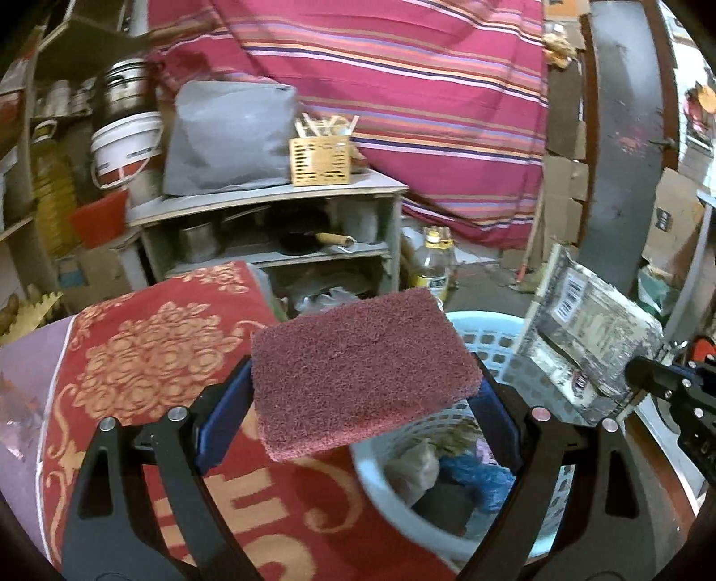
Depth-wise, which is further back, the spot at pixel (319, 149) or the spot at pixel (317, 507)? spot at pixel (319, 149)
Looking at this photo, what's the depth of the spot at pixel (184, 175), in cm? 71.8
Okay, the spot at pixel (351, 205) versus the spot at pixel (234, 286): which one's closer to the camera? spot at pixel (234, 286)
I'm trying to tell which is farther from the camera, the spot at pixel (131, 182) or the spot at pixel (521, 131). spot at pixel (521, 131)
